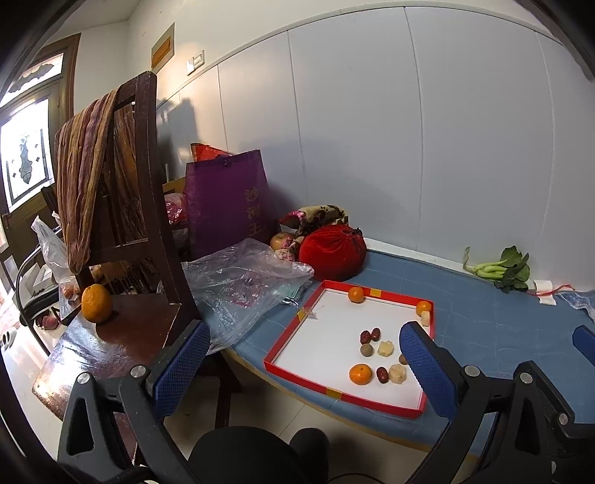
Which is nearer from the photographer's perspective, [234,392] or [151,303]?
[151,303]

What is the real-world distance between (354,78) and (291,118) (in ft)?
0.832

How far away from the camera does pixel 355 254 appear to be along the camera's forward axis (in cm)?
55.4

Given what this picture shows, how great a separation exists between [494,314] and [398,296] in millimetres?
260

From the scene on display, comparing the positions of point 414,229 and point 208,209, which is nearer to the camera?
point 208,209

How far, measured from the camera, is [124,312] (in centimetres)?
39.2

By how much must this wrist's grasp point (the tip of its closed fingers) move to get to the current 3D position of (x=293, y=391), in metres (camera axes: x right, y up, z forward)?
(-0.016, -0.194, 0.206)

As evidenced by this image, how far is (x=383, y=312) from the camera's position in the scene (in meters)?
0.458

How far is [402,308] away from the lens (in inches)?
18.06

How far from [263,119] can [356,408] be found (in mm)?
875

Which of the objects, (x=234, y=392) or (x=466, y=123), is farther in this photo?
(x=234, y=392)

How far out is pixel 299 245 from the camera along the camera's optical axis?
2.060 feet

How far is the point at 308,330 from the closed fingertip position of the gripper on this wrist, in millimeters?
321

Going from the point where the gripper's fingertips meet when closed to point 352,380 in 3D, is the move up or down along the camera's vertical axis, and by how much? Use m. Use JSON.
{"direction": "down", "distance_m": 0.158}

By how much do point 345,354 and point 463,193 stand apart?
0.496m

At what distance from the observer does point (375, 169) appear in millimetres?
600

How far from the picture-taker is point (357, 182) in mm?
652

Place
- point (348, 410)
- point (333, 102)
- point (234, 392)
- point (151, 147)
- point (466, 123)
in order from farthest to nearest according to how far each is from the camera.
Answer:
point (234, 392)
point (333, 102)
point (466, 123)
point (151, 147)
point (348, 410)

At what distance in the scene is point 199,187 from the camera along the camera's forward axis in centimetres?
50.9

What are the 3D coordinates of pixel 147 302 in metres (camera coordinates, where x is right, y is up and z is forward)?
(-0.346, -0.104, 0.416)

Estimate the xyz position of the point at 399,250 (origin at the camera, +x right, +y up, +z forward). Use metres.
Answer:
(0.288, 0.015, 0.638)

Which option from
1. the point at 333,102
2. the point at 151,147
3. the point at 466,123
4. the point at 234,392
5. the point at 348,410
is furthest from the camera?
the point at 234,392

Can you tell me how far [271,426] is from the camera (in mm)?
552

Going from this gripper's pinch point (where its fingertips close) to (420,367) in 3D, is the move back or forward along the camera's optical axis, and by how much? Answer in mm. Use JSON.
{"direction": "back", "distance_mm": 49}

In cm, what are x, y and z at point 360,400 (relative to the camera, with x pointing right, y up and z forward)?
(8.2, -20.5, 27.1)

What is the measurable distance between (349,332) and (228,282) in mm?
279

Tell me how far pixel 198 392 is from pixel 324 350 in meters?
0.520
